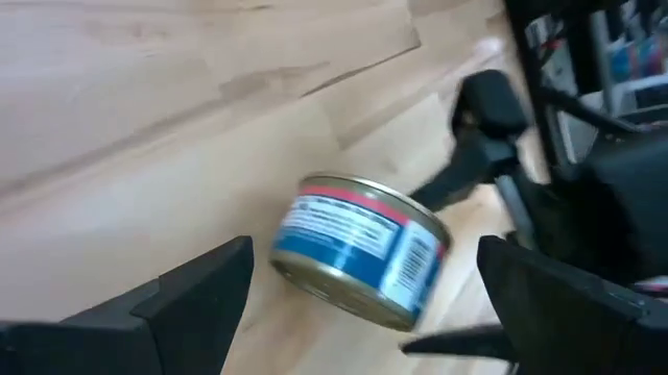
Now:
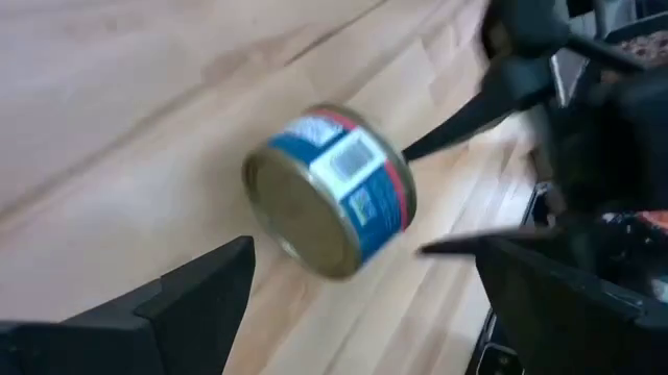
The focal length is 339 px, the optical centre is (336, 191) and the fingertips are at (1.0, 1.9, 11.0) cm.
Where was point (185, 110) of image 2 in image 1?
[195, 124]
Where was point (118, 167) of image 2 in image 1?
[111, 173]
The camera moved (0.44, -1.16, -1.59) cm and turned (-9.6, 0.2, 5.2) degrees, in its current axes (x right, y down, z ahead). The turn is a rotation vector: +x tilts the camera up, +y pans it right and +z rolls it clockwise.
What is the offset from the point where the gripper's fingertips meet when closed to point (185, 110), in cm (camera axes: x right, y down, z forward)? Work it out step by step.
In image 1: (195, 124)
Lens distortion: small
With the camera's turn undone = (195, 124) rotated by (9.6, -0.2, -5.2) degrees = (179, 76)
Parallax in y = 76 - 110 = -34 px
Pixels from centre = 76 - 191 = -115 px
Depth = (focal length * move down - pixels from centre * move ahead) / parallax = (339 * (-1.16) - (-115) * (-1.59)) / (-34) = (-393.24 - 182.85) / (-34) = -576.09 / (-34) = 16.9 cm
Right of the camera = (x - centre x) * depth / focal length = (185 - 336) * 16.9 / 339 = -7.5 cm
Down from the camera = (y - centre y) * depth / focal length = (110 - 191) * 16.9 / 339 = -4.0 cm
From the fingertips = (right, down, depth) - fingertips = (-7.5, -4.0, 16.9) - (1.0, 1.9, 11.0) = (-8.5, -5.9, 5.9) cm
Would closing now pinch that exact spot? no
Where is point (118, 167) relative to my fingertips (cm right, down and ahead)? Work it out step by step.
In image 1: (111, 173)
Lens distortion: small
With the camera's turn undone = (111, 173) rotated by (9.6, -0.2, -5.2) degrees = (102, 136)
Parallax in y = 136 - 167 = -31 px
Pixels from centre = 136 - 191 = -55 px
Depth = (focal length * move down - pixels from centre * move ahead) / parallax = (339 * (-1.16) - (-55) * (-1.59)) / (-31) = (-393.24 - 87.45) / (-31) = -480.69 / (-31) = 15.5 cm
Right of the camera = (x - centre x) * depth / focal length = (118 - 336) * 15.5 / 339 = -10.0 cm
Down from the camera = (y - centre y) * depth / focal length = (167 - 191) * 15.5 / 339 = -1.1 cm
From the fingertips = (right, down, depth) - fingertips = (-10.0, -1.1, 15.5) - (1.0, 1.9, 11.0) = (-11.0, -3.0, 4.5) cm
Would closing now pinch that exact spot? no
